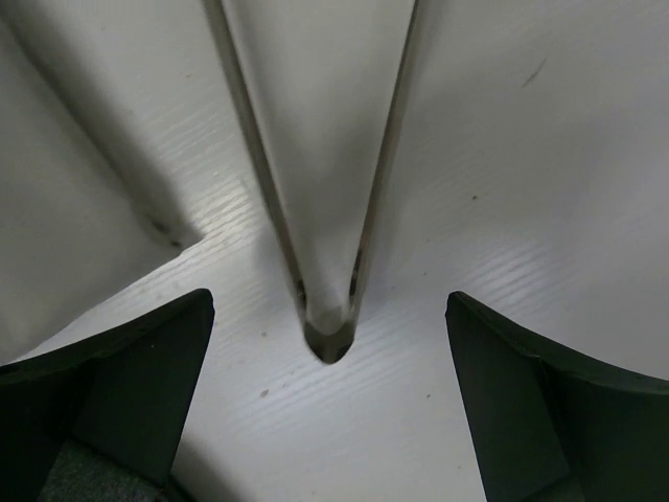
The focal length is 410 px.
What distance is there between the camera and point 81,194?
0.541 ft

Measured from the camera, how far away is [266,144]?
168 mm

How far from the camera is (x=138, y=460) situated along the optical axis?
0.323ft

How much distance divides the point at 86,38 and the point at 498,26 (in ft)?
0.52

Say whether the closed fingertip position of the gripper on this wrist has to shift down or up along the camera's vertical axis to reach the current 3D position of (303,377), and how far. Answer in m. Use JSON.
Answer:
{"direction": "down", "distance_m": 0.043}

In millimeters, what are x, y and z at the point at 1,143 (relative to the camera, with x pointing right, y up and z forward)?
(-138, 42, 163)

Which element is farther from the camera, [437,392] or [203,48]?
[437,392]

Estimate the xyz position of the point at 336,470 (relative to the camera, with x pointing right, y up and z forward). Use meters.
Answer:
(-0.004, -0.116, 0.212)

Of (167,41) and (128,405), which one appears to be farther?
(167,41)

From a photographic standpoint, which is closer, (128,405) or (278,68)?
(128,405)

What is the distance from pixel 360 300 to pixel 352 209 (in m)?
0.04

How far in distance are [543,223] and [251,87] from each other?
133mm

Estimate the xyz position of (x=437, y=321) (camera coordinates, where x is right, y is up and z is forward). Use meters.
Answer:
(0.043, -0.034, 0.188)

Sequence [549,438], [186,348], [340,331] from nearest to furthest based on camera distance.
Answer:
[549,438]
[186,348]
[340,331]

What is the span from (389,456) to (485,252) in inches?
4.55

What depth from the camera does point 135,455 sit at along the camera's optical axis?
9.7 cm

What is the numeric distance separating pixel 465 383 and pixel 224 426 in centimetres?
13.6

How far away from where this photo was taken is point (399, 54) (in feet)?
0.52

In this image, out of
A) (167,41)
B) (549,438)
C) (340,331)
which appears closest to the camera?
(549,438)

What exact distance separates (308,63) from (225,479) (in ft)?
0.68

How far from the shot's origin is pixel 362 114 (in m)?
0.16

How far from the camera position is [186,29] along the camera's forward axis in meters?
0.16

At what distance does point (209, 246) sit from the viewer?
18.1 cm

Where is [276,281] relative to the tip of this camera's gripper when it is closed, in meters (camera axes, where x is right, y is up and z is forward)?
(-0.024, 0.004, 0.036)

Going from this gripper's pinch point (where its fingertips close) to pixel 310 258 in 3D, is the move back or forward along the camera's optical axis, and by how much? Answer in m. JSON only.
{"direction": "forward", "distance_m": 0.032}

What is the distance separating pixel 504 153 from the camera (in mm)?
166

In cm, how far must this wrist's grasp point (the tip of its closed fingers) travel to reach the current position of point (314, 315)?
4.2
